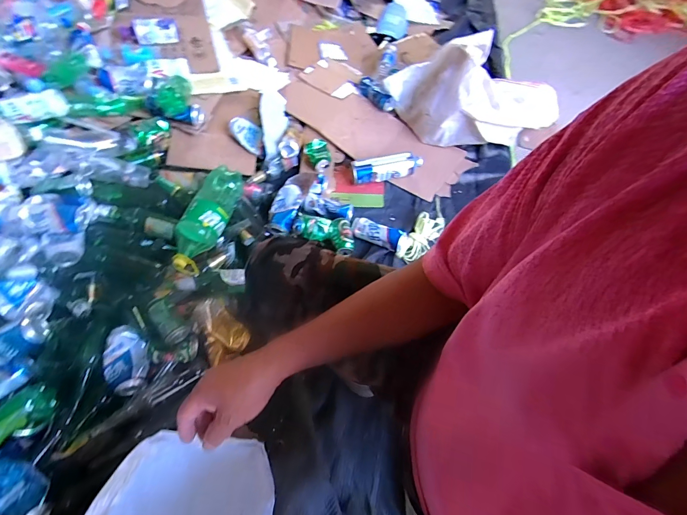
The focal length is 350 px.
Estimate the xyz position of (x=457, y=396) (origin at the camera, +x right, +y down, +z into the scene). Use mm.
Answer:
(105, 128, 318)

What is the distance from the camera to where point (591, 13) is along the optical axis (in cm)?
172.4

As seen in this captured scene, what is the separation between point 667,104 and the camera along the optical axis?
0.194m

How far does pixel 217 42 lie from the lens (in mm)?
1282

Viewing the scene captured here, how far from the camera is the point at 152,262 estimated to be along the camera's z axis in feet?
2.903

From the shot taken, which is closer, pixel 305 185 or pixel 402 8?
pixel 305 185

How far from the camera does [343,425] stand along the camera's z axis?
2.688 feet

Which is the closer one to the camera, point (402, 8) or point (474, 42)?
point (474, 42)

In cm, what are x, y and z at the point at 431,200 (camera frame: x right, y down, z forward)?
(29.7, -19.1, 116.4)

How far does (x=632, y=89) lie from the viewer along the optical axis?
8.70 inches

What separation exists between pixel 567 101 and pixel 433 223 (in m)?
0.963

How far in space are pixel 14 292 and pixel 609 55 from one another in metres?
2.385

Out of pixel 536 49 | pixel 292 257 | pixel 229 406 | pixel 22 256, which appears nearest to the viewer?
pixel 229 406

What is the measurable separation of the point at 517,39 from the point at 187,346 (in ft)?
6.318

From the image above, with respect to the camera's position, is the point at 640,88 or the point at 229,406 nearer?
the point at 640,88

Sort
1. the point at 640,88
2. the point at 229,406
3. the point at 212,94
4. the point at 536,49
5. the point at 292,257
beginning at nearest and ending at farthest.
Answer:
the point at 640,88
the point at 229,406
the point at 292,257
the point at 212,94
the point at 536,49

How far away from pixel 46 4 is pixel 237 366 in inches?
64.13

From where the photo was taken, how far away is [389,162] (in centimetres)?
116.2

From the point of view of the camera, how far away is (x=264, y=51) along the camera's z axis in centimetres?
137.8

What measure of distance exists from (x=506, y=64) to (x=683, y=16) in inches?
38.35

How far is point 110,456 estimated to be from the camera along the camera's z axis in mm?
783

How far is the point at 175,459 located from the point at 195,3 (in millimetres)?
1601

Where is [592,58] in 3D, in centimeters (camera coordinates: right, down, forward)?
(116.0, -92.6, 160.6)
